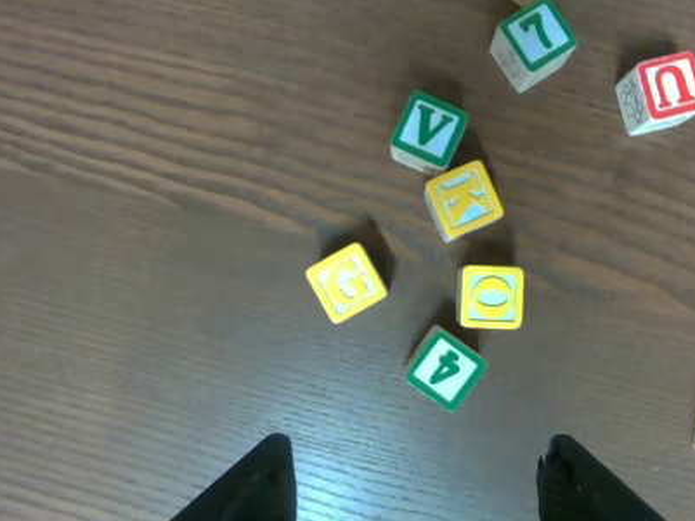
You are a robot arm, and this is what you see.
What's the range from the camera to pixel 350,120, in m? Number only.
0.307
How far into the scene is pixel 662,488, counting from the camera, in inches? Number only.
11.1
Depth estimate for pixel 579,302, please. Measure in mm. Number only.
290
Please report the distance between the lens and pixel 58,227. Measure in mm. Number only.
321
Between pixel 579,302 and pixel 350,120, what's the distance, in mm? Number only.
157
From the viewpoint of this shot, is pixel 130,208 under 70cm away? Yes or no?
Yes.
